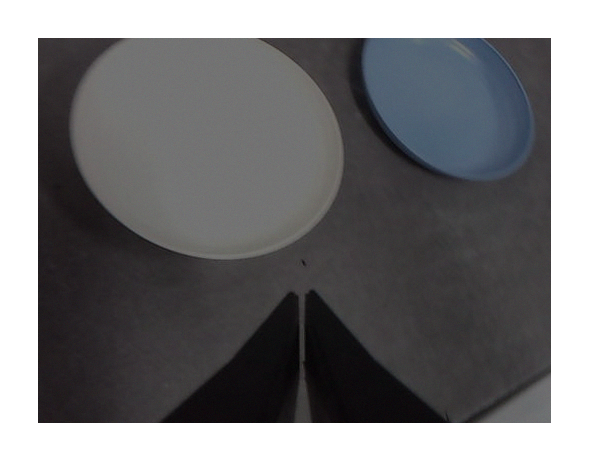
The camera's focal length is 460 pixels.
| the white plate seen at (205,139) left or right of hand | left |
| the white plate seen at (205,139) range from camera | 36.7 cm |
